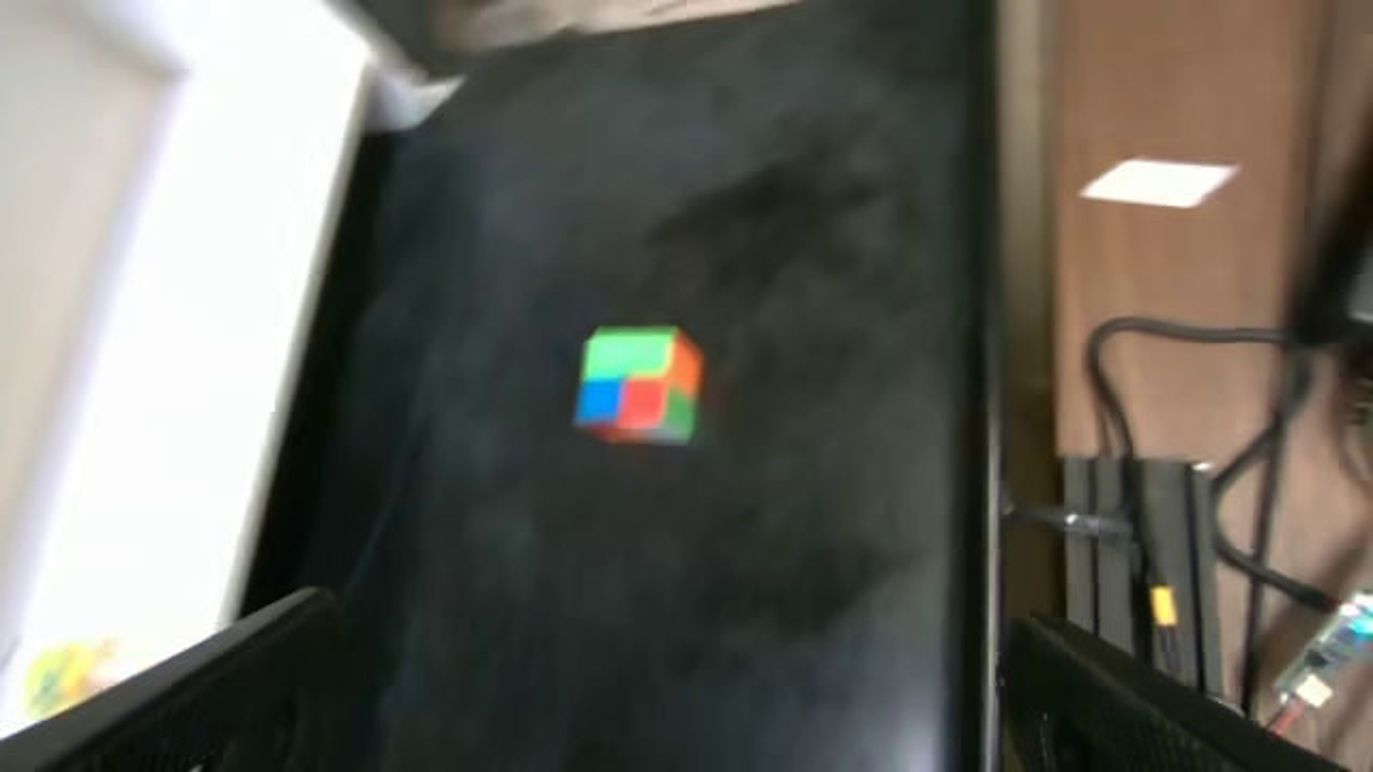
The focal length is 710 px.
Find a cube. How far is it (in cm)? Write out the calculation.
Position in the image: (640, 361)
Edge pixels: (581, 381), (697, 386)
Span in pixels = √((697 - 581)² + (386 - 381)²) = 116 px
Actual span ≈ 6.8 cm
Depth = focal length · actual span / span in pixels = 710 · 6.8 / 116 = 41.6 cm
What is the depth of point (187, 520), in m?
0.403
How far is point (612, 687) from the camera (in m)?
0.394
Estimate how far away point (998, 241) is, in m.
0.391
